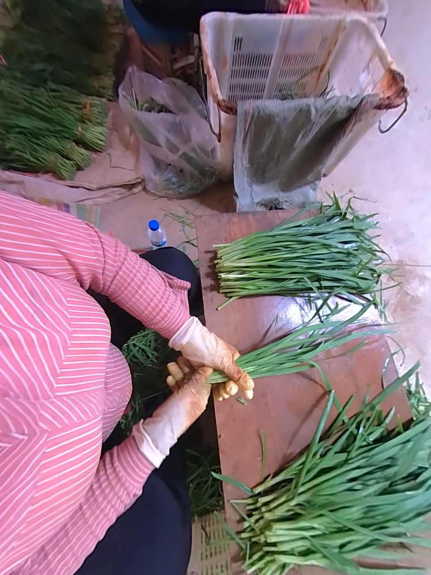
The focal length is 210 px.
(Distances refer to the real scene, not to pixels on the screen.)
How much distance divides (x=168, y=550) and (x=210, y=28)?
1501 millimetres

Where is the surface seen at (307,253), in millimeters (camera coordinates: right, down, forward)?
(214, -79, 480)

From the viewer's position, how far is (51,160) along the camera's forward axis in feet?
2.891

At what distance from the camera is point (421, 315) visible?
2.969 feet

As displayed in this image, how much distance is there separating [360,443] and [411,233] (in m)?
1.083

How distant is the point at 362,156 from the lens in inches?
42.95

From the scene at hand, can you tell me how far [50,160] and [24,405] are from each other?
43.15 inches

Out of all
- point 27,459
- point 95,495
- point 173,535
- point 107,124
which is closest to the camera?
point 27,459

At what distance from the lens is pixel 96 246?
277mm

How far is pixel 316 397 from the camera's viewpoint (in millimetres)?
447

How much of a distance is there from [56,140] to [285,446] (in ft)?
4.451

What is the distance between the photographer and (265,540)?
1.153ft

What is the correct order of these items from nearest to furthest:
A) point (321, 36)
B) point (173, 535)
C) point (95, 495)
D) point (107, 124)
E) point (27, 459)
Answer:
point (27, 459)
point (95, 495)
point (173, 535)
point (321, 36)
point (107, 124)

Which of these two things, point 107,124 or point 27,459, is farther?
point 107,124

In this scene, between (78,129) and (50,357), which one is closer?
(50,357)

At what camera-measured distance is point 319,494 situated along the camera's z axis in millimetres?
354

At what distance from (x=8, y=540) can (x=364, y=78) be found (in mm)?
1486

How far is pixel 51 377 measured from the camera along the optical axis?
195 millimetres

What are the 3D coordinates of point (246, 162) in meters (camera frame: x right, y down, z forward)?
(0.125, -0.503, 0.833)

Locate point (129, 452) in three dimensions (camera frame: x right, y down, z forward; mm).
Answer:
(-116, 225, 281)

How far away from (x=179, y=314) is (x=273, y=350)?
19.9 centimetres

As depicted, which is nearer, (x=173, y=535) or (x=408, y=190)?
(x=173, y=535)

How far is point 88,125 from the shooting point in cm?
93.3
